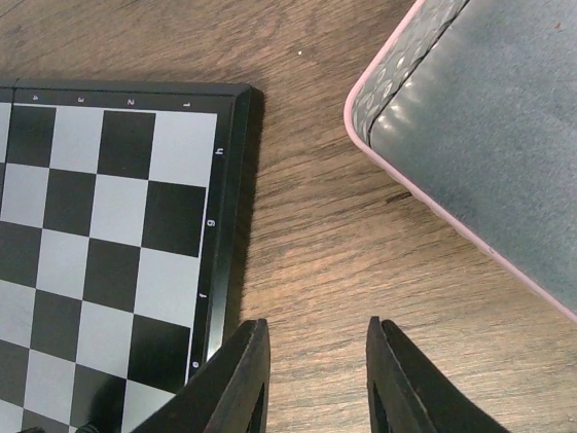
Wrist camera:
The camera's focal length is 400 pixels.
Question: For a straight-on approach to the pink tray seen at 518,129, what lateral and vertical repositioning does the gripper need first? Roughly is fine. Reply in plain English.
Answer: 8 cm to the right and 3 cm up to line up with the pink tray seen at 518,129.

Question: How far ahead, along the approach direction, is the pink tray seen at 518,129 from the gripper fingers? Roughly is fine. Tell me briefly.
Answer: About 8 cm along the axis.

